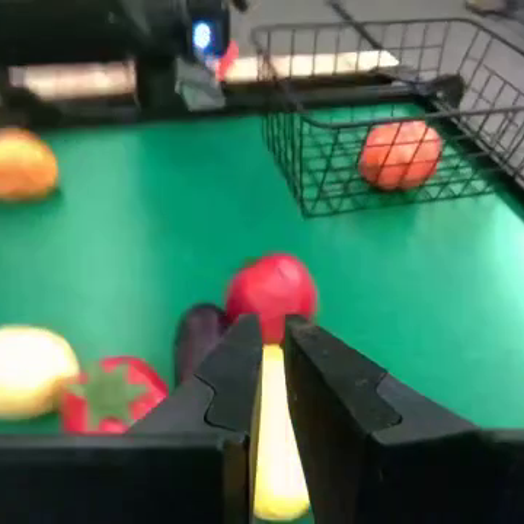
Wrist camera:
<question>What is the tomato at (x=117, y=392)'s position relative to the fingertips, in the tool frame? A rough figure will do.</question>
<answer>80 mm left, then 111 mm down, then 132 mm forward.</answer>
<question>I need to line up with the smooth orange oval toy fruit at (x=8, y=157). How far sideways? A rough figure will do.</question>
<answer>235 mm left.</answer>
<question>how far ahead of the gripper tips is the smooth orange oval toy fruit at (x=8, y=157) along its axis
A rough figure will do.</question>
<answer>367 mm.</answer>
